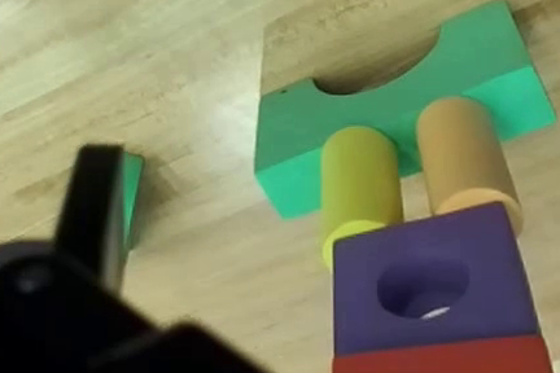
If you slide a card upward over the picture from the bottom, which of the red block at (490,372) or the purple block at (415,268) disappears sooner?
the red block
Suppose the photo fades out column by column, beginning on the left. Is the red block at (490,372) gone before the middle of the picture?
no
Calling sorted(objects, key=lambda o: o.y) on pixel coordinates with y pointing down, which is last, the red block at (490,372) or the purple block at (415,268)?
the red block
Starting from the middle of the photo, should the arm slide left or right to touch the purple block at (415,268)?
right
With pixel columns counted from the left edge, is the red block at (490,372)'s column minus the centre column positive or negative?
positive
